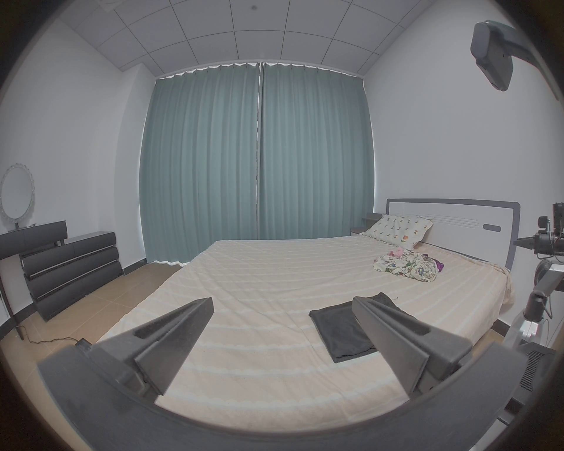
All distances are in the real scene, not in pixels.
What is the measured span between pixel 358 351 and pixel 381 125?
242.8cm

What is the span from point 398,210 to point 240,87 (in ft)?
8.382

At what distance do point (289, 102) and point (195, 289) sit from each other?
7.515 ft

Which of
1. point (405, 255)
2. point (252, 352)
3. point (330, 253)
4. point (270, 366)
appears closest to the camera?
point (270, 366)

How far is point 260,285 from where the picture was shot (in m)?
0.666

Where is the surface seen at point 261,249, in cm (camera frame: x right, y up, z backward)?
(-16.0, -19.4, -124.5)

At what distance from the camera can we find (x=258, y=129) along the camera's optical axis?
170.9cm

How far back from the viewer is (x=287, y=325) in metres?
0.414

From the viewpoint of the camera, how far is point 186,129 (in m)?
1.599

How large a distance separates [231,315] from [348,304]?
0.404m

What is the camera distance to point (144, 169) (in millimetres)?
1589

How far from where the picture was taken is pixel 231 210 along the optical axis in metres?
1.797

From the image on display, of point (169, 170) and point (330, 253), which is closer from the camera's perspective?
point (330, 253)

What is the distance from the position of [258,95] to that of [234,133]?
636mm

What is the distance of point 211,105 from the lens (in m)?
1.587

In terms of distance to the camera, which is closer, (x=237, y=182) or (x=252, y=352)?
(x=252, y=352)

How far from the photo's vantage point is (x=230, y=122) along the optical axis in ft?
5.437

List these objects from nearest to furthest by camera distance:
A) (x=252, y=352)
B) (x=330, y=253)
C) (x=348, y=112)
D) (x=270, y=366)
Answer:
(x=270, y=366) < (x=252, y=352) < (x=330, y=253) < (x=348, y=112)

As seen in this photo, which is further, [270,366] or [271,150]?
[271,150]

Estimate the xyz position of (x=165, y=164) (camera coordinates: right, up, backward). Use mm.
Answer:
(-1514, 805, -1628)

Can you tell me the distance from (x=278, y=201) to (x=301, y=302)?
56.95 inches

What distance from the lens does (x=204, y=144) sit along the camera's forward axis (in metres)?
1.661

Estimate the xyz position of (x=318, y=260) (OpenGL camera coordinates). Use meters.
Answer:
(0.246, -0.230, -0.975)
